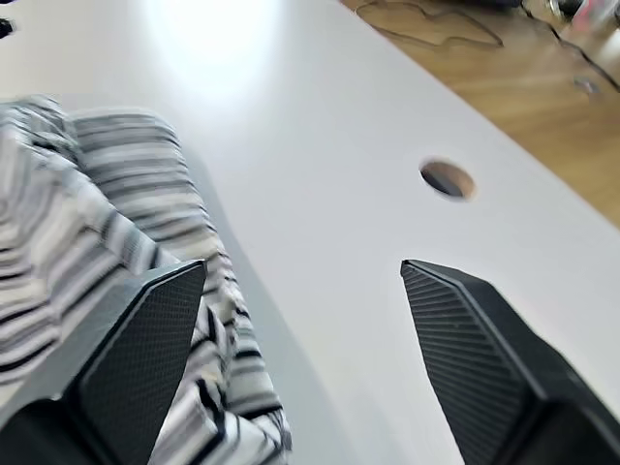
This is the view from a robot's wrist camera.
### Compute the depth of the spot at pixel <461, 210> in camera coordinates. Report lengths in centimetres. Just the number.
23.6

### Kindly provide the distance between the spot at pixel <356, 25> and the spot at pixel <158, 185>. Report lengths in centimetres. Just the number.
41.0

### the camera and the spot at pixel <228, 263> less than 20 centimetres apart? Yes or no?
Yes

